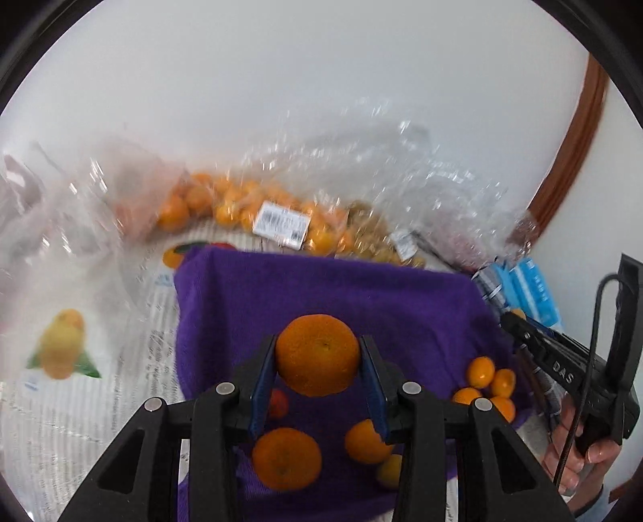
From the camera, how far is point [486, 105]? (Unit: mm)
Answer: Approximately 269 millimeters.
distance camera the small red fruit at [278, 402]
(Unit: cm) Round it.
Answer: It's about 14 centimeters away.
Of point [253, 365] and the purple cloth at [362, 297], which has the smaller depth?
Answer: Point [253, 365] is in front.
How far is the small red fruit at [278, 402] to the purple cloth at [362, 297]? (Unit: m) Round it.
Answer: Around 0.14 meters.
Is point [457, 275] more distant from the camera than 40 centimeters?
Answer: No
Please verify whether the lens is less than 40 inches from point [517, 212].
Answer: Yes
